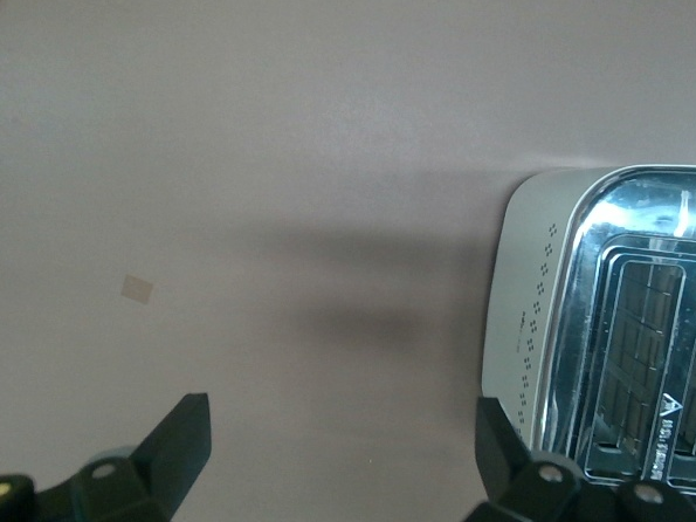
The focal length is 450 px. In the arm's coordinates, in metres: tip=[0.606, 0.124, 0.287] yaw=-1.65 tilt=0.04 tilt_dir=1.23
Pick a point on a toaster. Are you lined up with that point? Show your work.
Toaster: pixel (663, 361)
Where the gripper would land: (374, 272)
Offset right in the picture ≈ 0.182 m
Offset up in the picture ≈ -0.026 m
Picture right, in the arm's axes = (cos(yaw), sin(yaw)) = (cos(-1.65), sin(-1.65)) = (-0.079, -0.997)
Picture up, in the arm's axes = (-sin(yaw), cos(yaw)) = (0.997, -0.079)
Move = offset right · picture right + offset up · picture up = 0.182 · (-0.079, -0.997) + (-0.026) · (0.997, -0.079) = (-0.040, -0.179) m
Goal = tip + move = (0.606, 0.124) + (-0.040, -0.179) = (0.566, -0.055) m
Length of the move = √((-0.040)² + (-0.179)²) = 0.183 m
Lined up (within 0.02 m)? 0.183 ≥ 0.02, so no
